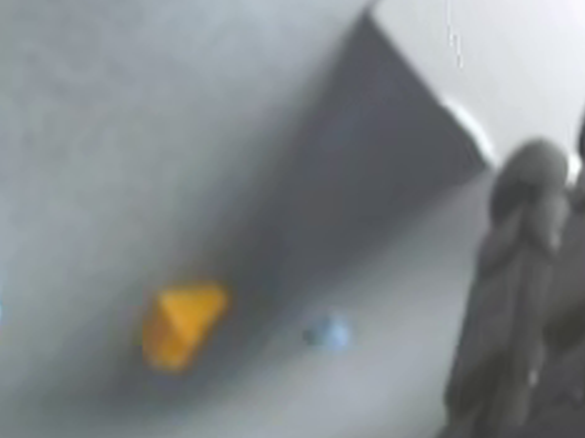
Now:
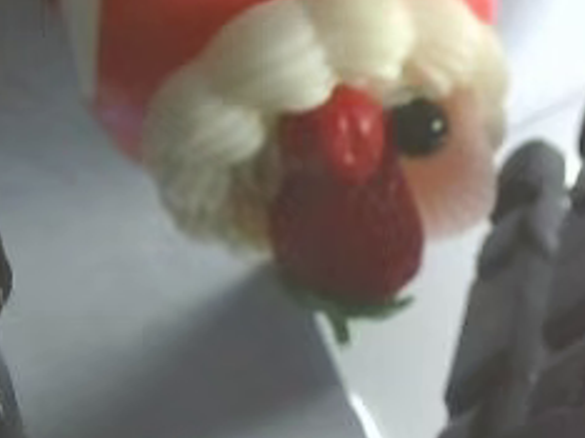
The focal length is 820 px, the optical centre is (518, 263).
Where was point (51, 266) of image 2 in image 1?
[190, 26]
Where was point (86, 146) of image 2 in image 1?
out of view
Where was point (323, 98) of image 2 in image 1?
out of view
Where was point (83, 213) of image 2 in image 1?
out of view
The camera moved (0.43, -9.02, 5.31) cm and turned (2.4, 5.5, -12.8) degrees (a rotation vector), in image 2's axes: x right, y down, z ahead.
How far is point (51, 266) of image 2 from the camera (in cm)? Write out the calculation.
In image 1: (190, 26)
Lens distortion: small
Without the rotation = (190, 26) rotated by (-2.4, -5.5, 12.8) degrees = (160, -23)
Parallax in y = -23 - 266 = -289 px
Pixels from centre = -23 - 263 = -286 px
Depth = (focal length * move down - pixels from centre * move ahead) / parallax = (820 * (-9.02) - (-286) * 5.31) / (-289) = (-7396.4 - (-1518.66)) / (-289) = -5877.74 / (-289) = 20.3 cm
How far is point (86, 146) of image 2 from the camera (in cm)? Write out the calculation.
In image 1: out of view, so can't triangulate
Estimated depth: about 17.2 cm
